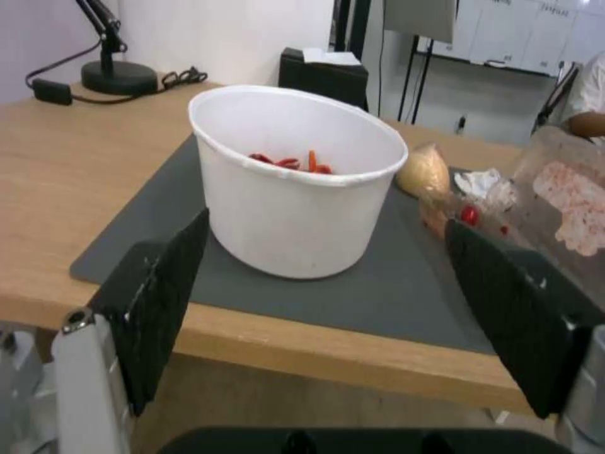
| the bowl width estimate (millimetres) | 171 |
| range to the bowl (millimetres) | 225 |
